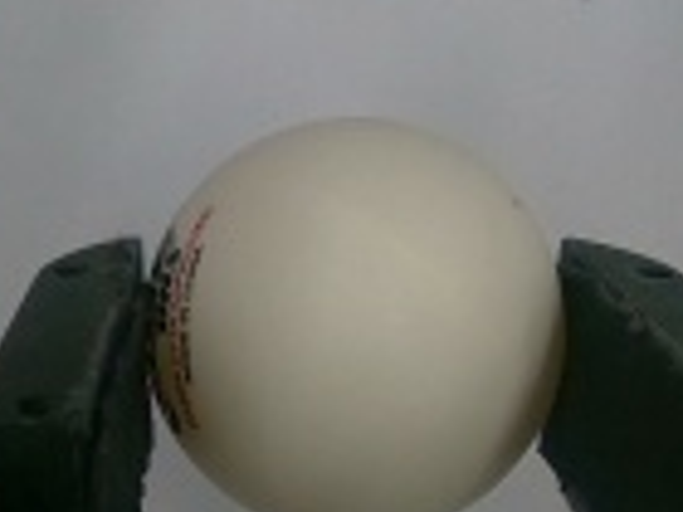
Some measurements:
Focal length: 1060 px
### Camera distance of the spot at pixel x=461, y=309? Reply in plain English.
Measured from the camera, the spot at pixel x=461, y=309 is 8.0 centimeters away.

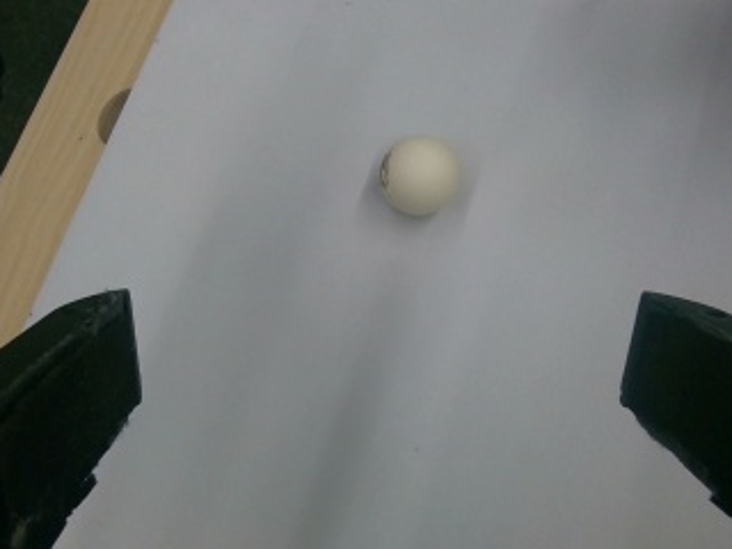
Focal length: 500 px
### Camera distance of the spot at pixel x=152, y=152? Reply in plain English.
Measured from the camera, the spot at pixel x=152, y=152 is 31.2 centimeters away.

